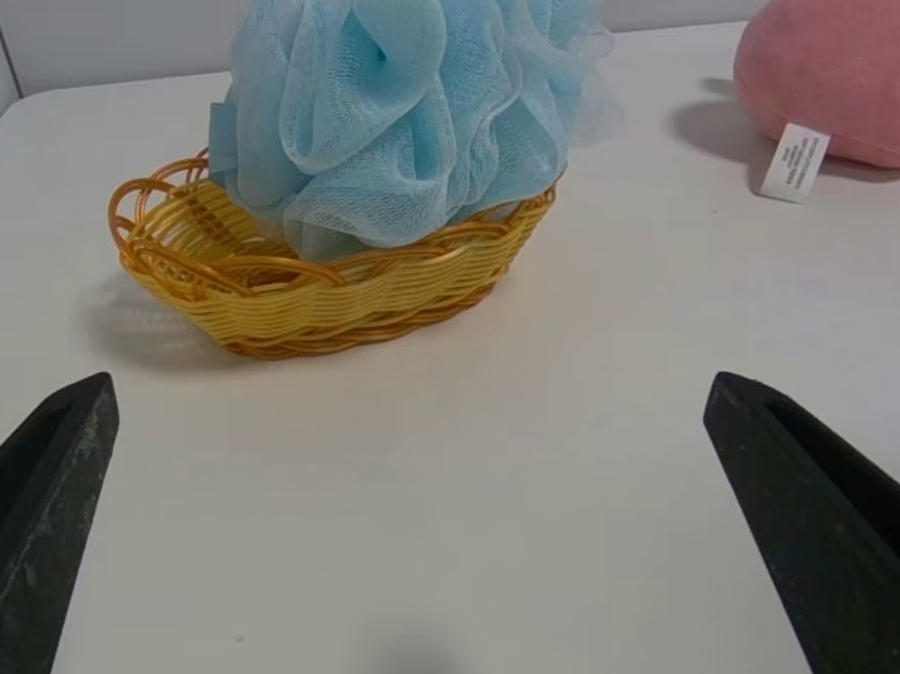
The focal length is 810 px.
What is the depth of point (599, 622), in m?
0.21
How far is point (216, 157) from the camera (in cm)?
29.9
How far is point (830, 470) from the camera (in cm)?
9.8
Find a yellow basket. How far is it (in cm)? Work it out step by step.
Pixel: (308, 277)
Edge pixels: (115, 243), (498, 280)
Size in the image = √((498 - 115)² + (280 - 243)²) = 385 px
Actual size ≈ 14.6 cm
Depth = focal length · actual size / size in the image = 810 · 14.6 / 385 = 30.7 cm
